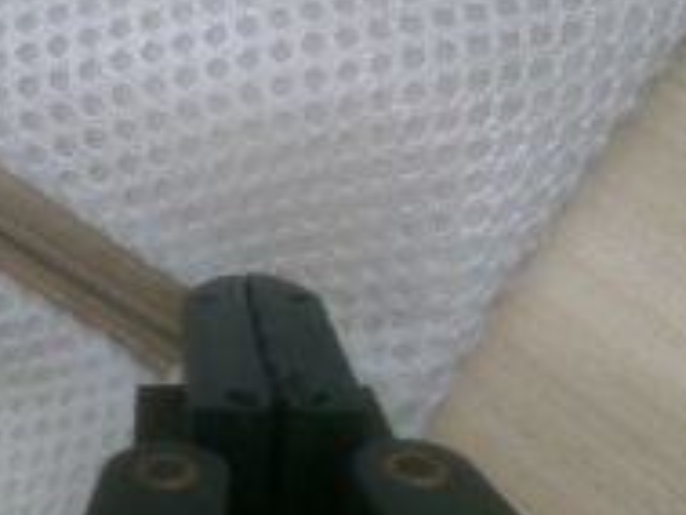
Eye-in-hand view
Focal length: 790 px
> Along the viewing direction, how far away is point <230, 5>? Measure in cm. Return JSON.
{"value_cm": 11.8}
> Along the viewing direction, how far away is point <274, 415>? Measure in cm. Return JSON.
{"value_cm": 7.0}
> Along the viewing direction, how far away is point <520, 45>? Measure in cm. Return JSON.
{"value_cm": 11.9}
> Along the viewing direction, how far away is point <386, 339>? Measure in cm. Return JSON.
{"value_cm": 10.6}
> Along the viewing direction, how far away is point <684, 433>? Measure in cm. Return JSON.
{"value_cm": 11.4}
> Along the viewing direction, how far away is point <477, 186>? Measure in cm. Return JSON.
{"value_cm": 11.7}
> Give me the direct distance from point <274, 415> to point <386, 339>. Measure in cm. Return JSON.
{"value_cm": 3.8}
